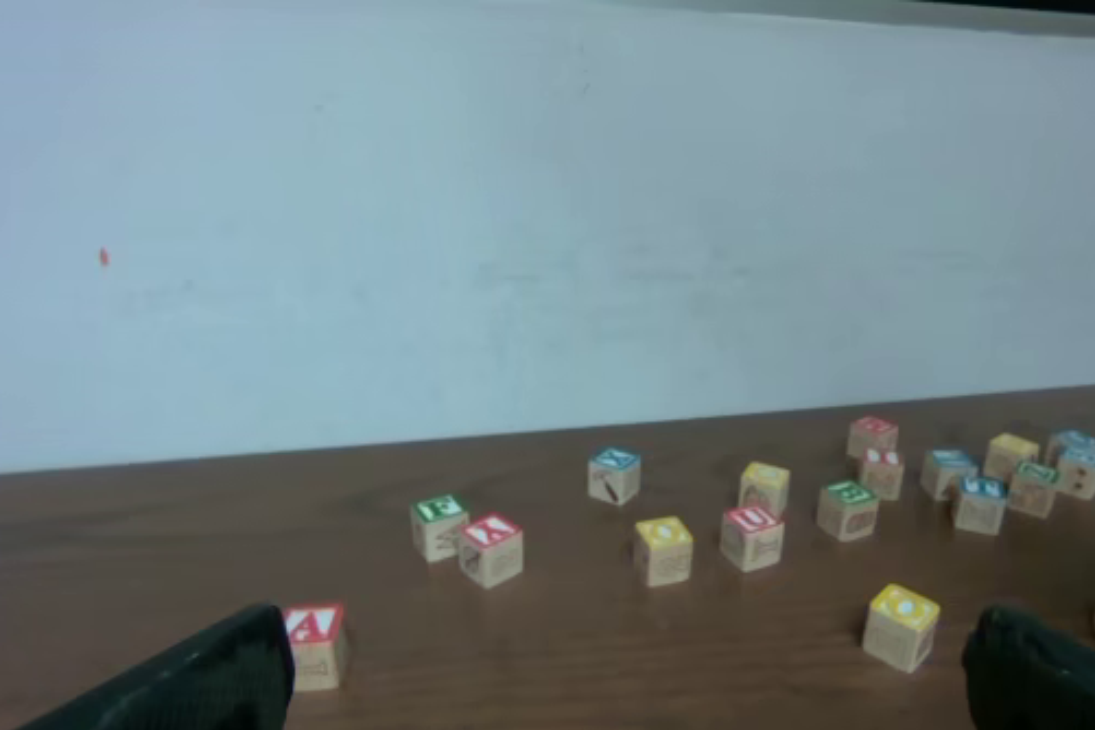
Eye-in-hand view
I'm about to grab the yellow-faced cube seen at (665,545). How wide is it? Report lengths in cm. Just the number.
3.7
Along the viewing direction, how far away is the yellow block seen at (912,610)? Report lengths in cm. Just the number.
38.5
What's the camera's distance to the yellow-faced cube seen at (665,545)? Report lengths in cm. Just the number.
43.8
